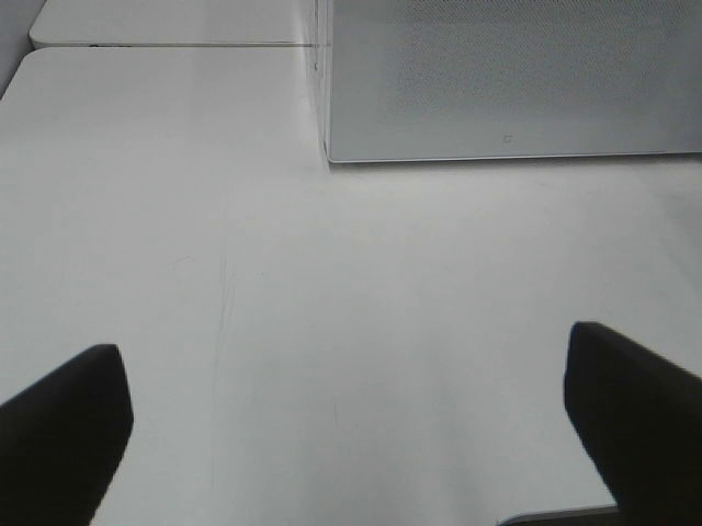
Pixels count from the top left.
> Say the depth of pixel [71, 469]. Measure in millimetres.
roughly 98 mm
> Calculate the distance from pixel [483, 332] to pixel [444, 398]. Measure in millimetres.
roughly 67 mm
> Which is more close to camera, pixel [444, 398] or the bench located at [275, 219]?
pixel [444, 398]
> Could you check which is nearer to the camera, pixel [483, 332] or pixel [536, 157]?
pixel [483, 332]
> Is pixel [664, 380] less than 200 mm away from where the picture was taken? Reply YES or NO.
YES
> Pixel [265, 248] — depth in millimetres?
roughly 470 mm
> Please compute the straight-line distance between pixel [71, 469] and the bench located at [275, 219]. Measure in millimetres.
roughly 400 mm
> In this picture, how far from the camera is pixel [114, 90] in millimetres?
roughly 611 mm
